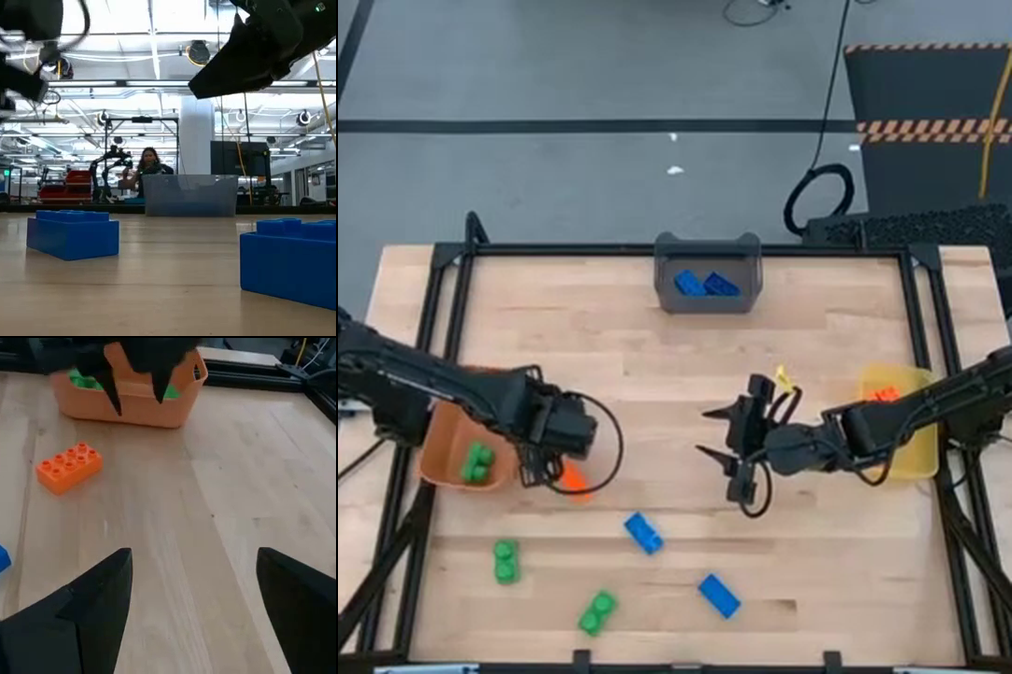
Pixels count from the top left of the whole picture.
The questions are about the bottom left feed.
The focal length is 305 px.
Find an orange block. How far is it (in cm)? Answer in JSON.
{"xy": [68, 467], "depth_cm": 30.9}
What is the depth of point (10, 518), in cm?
28.2
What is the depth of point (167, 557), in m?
0.283
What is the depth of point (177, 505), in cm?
33.1
